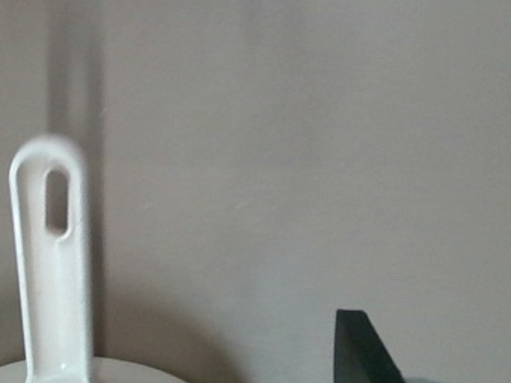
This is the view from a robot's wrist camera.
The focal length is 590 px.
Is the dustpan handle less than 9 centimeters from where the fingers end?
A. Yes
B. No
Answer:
B
